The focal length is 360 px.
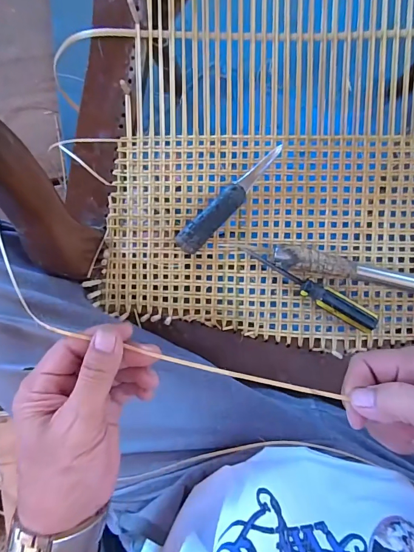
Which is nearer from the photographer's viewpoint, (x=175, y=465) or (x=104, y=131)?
(x=175, y=465)

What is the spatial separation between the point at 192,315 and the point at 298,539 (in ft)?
0.754

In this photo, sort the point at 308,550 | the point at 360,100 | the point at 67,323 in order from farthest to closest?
1. the point at 360,100
2. the point at 67,323
3. the point at 308,550

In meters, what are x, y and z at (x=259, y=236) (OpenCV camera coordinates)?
(0.059, -0.045, 0.402)

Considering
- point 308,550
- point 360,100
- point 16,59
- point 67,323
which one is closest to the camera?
point 308,550

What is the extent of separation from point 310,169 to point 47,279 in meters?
0.298

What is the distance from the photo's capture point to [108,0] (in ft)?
1.277

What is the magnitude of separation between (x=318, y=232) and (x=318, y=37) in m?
0.204

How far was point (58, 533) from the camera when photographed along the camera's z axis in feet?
0.734

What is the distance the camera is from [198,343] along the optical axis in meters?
0.415

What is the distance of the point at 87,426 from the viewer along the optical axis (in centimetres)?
22.9

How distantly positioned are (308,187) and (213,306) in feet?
0.553

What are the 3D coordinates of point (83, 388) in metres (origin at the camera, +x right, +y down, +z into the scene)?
(-0.082, 0.075, 0.239)

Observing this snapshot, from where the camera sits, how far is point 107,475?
247 millimetres

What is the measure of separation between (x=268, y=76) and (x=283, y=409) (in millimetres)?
358

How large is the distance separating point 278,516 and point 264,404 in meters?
0.131

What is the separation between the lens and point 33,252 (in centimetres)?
33.3

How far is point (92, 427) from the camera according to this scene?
9.11 inches

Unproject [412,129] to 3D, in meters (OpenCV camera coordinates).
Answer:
(0.217, -0.155, 0.378)

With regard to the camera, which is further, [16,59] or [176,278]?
[16,59]

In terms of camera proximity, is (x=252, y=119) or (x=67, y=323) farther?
(x=252, y=119)

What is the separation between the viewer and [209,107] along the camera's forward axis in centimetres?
39.6

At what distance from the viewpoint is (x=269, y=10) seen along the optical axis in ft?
1.247
